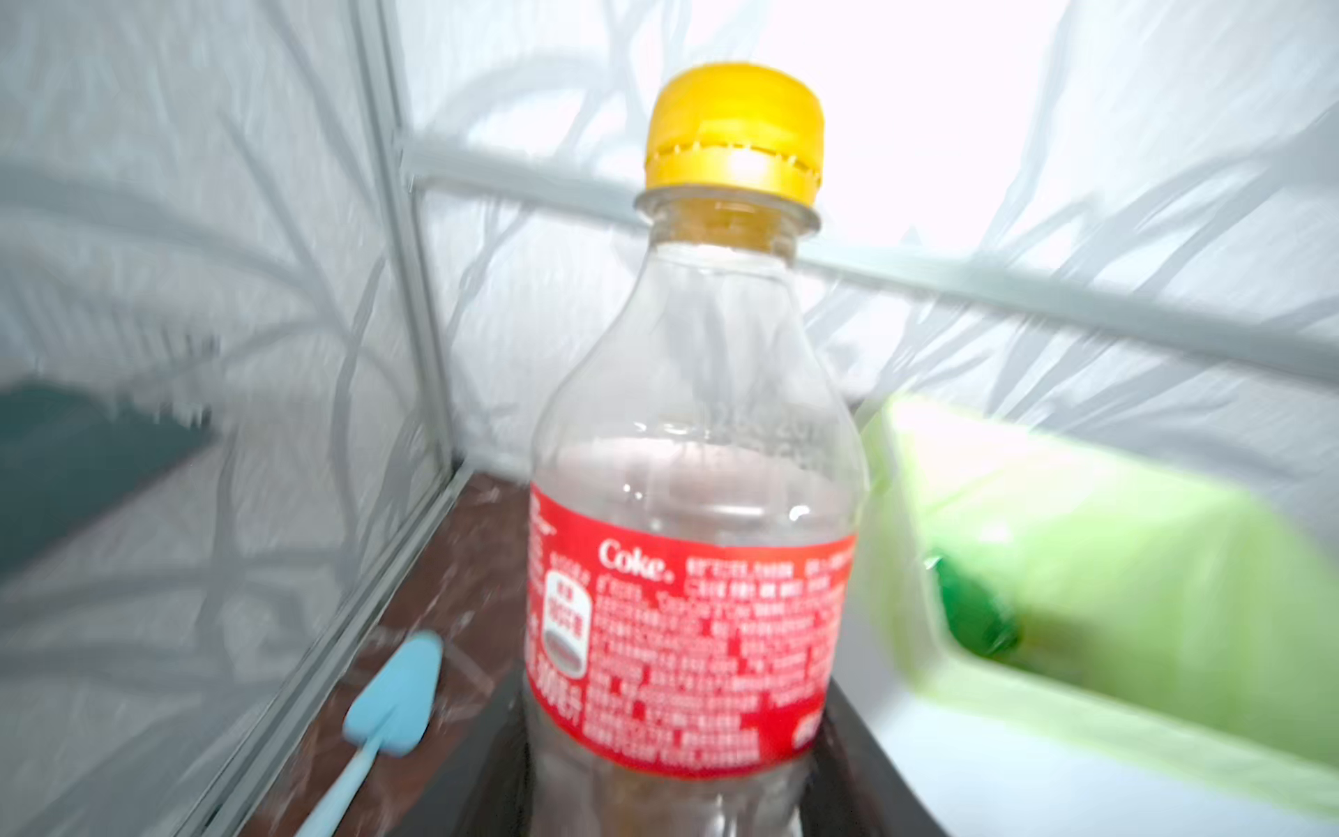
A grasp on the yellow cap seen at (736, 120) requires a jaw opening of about two centimetres.
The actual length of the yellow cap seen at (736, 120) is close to three centimetres.
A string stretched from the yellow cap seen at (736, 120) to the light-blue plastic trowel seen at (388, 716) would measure fifty-four centimetres.
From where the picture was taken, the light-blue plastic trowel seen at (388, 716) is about forty-three centimetres away.
